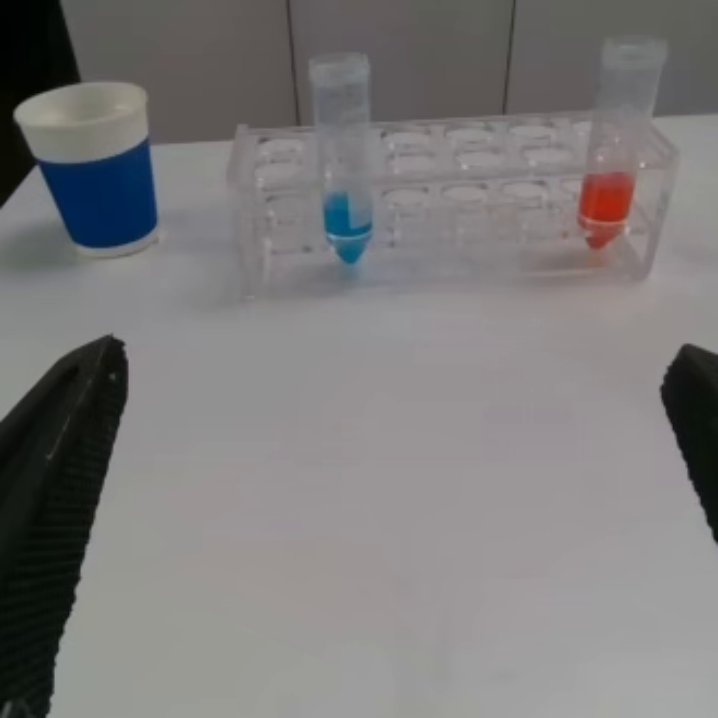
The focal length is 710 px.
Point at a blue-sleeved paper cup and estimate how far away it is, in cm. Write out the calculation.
Pixel: (88, 142)
Endpoints: (78, 86), (92, 255)
Size in pixels = √((92 − 78)² + (255 − 86)²) = 170 px
Real size ≈ 10.6 cm
Depth = focal length × real size / size in pixels = 710 × 10.6 / 170 = 44.3 cm
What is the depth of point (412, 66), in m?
1.295
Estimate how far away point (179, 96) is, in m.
1.211
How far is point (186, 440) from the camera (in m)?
0.329
